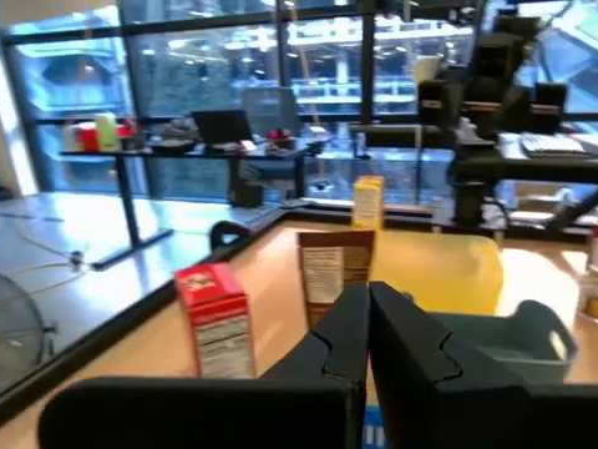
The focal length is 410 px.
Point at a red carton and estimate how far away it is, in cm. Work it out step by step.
Pixel: (212, 294)
Edges: (190, 328), (249, 316)
Apparent size = √((249 - 190)² + (328 - 316)²) = 60 px
Physical size ≈ 4.1 cm
Depth = focal length × physical size / apparent size = 410 × 4.1 / 60 = 28.0 cm
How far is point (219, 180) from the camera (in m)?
3.70
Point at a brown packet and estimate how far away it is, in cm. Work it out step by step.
Pixel: (336, 253)
Edges: (301, 280), (368, 278)
Apparent size = √((368 - 301)² + (280 - 278)²) = 67 px
Physical size ≈ 6.9 cm
Depth = focal length × physical size / apparent size = 410 × 6.9 / 67 = 42.2 cm
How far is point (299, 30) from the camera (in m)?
3.25
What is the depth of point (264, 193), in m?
3.53
